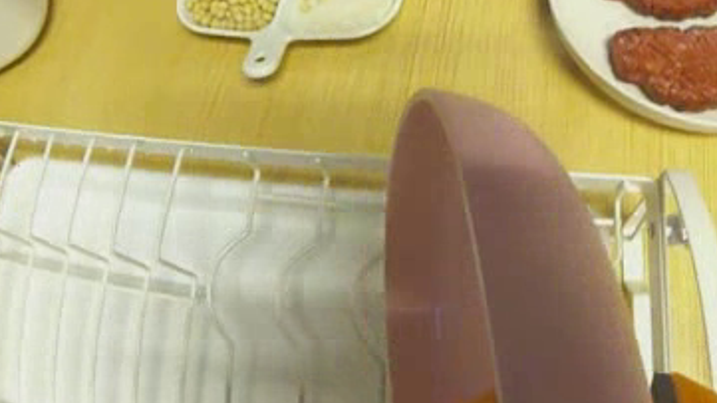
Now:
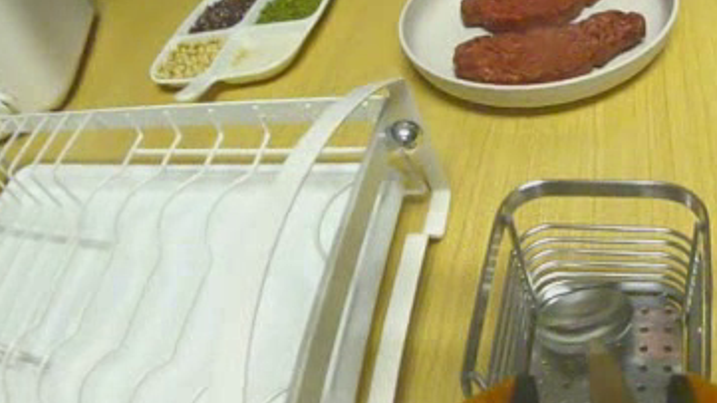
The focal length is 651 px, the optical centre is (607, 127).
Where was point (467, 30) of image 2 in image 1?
[611, 9]
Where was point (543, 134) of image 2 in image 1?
[713, 161]
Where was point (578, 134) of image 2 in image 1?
out of view
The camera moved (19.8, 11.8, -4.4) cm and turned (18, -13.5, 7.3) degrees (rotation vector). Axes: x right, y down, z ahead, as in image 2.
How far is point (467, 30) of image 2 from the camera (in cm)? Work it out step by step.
Same point in image 1: (611, 9)
Lens distortion: too large to triangulate
Depth ≈ 46.7 cm
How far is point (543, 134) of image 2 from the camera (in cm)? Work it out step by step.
Same point in image 1: (713, 161)
Lens distortion: small
Corrected for the turn = (713, 161) rotated by (-18, 13.5, -7.3) degrees = (913, 361)
Disparity in x = 913 - 543 = 370 px
Pixels from centre = 913 - 607 = 306 px
Depth = (focal length * move right - pixels from centre * move ahead) / disparity = (651 * 19.8 - 306 * (-4.4)) / 370 = (12889.8 - (-1346.4)) / 370 = 14236.2 / 370 = 38.5 cm
